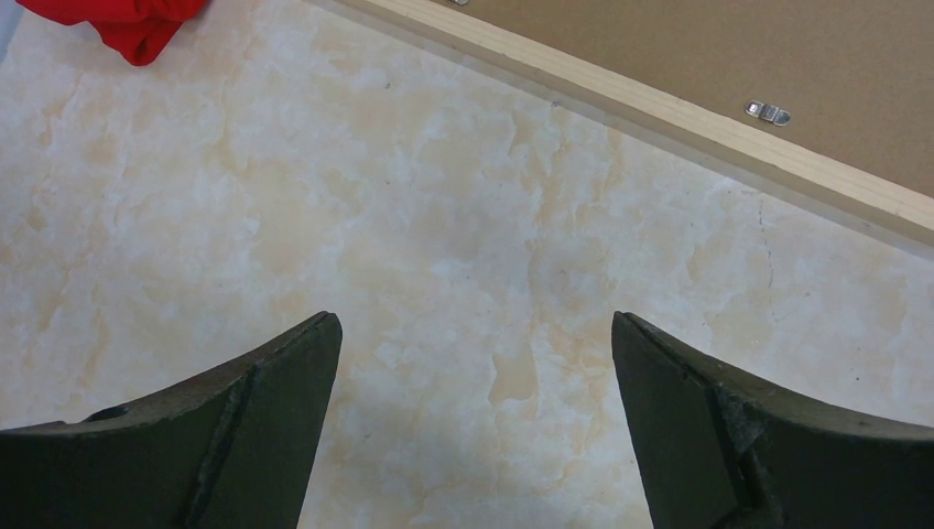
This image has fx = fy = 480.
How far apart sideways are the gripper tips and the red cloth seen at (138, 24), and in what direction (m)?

Close to 0.225 m left.

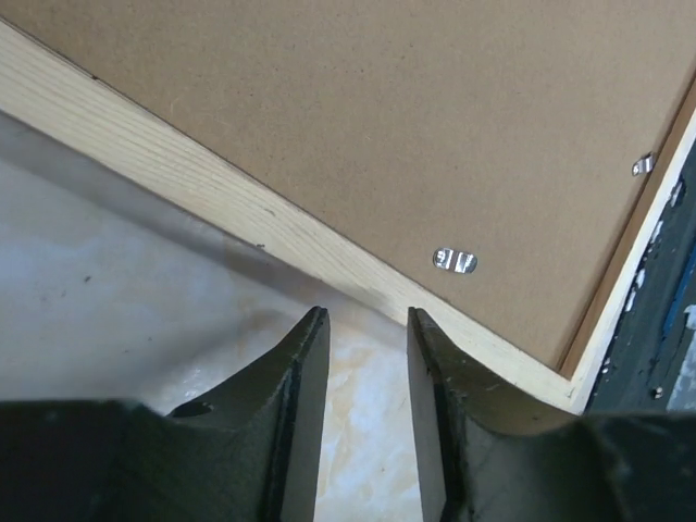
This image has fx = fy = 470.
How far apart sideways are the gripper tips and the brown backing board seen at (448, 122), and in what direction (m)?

Close to 0.028 m right.

